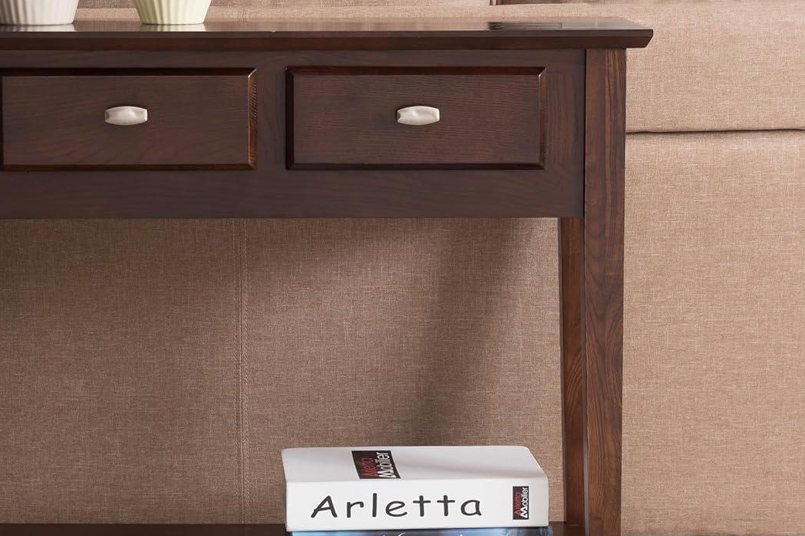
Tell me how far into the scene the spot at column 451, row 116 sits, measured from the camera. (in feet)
About 6.4 ft.
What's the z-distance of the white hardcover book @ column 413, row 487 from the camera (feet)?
I'd say 6.7 ft.
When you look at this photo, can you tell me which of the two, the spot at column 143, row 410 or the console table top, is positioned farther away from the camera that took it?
The farther one is the spot at column 143, row 410.
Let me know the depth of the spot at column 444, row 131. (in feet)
Its depth is about 6.4 ft.
